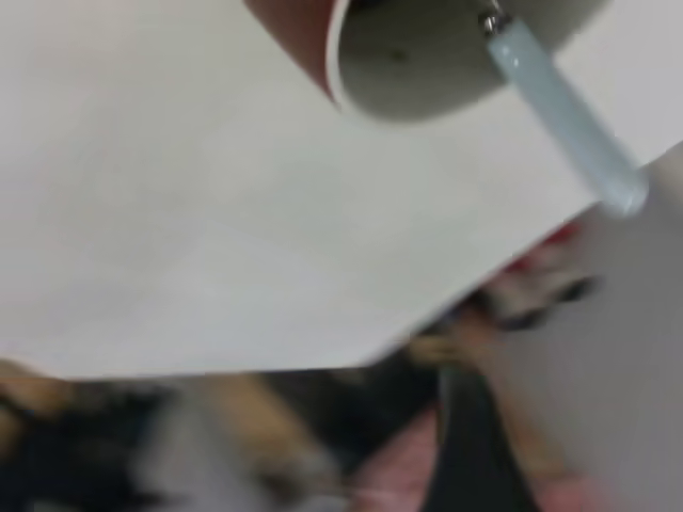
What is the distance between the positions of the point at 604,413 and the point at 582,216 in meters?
0.418

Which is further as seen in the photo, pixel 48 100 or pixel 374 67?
pixel 48 100

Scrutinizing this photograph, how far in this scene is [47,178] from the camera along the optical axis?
0.860 feet

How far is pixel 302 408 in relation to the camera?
150.1 cm

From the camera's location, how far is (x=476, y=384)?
113mm

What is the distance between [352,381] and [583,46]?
3.830 ft

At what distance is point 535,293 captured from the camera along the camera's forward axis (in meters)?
1.402

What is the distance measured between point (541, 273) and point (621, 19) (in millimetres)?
1058

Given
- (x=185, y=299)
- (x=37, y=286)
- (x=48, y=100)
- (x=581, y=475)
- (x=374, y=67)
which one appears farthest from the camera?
(x=581, y=475)

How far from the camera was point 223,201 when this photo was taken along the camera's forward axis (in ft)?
1.099

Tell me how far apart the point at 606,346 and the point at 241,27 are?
128.4 centimetres

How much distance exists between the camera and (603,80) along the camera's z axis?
0.427 m

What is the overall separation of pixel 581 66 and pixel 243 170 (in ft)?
0.712

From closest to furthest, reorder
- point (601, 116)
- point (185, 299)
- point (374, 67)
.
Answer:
point (374, 67) → point (185, 299) → point (601, 116)

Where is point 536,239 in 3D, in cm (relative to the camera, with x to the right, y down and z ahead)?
(18.7, -2.4, 65.6)

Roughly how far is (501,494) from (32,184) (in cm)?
23.7

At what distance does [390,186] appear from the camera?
0.406 m

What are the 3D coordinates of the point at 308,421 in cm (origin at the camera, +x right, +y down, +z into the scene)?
(-9.0, 36.0, 148.6)

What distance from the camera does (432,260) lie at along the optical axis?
0.558 m

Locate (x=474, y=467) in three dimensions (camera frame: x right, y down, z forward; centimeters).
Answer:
(1.7, 2.7, 8.7)

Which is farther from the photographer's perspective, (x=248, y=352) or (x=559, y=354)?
(x=559, y=354)

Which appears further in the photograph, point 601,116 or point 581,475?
point 581,475

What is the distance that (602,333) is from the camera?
1.369 meters
